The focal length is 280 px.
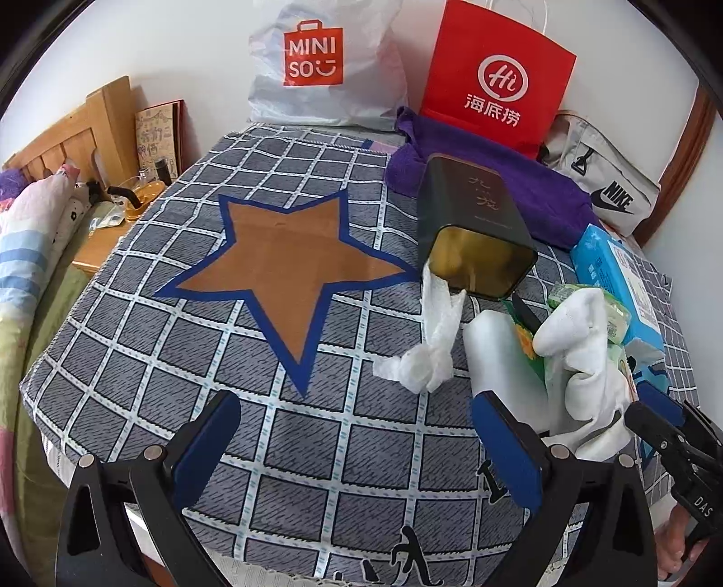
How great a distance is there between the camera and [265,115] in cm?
34.6

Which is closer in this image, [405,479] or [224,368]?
[405,479]

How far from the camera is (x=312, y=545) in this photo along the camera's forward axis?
10.5cm

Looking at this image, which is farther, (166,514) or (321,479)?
(321,479)

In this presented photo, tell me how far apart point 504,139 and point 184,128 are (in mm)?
738

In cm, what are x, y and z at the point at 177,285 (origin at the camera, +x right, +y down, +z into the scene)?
(-13.4, -2.1, 17.5)

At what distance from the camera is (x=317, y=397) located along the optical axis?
15.3cm

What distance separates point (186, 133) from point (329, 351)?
2.429ft

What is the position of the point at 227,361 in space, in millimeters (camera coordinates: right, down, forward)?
(-80, 29, 156)

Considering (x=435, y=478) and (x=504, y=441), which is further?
(x=435, y=478)

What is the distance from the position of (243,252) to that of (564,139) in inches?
22.30

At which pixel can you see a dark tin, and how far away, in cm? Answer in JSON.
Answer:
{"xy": [470, 226], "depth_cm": 16.2}

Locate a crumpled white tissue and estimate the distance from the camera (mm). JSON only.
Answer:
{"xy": [434, 339], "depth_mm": 164}

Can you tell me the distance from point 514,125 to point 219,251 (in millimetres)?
477

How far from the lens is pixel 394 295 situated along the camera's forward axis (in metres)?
0.20

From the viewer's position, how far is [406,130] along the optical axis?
12.16 inches

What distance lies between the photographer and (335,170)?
28.3 cm

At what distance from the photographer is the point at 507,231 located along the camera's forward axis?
6.52 inches

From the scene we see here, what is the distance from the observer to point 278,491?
0.12 meters

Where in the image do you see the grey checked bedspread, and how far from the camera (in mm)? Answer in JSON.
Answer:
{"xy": [181, 343], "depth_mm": 155}
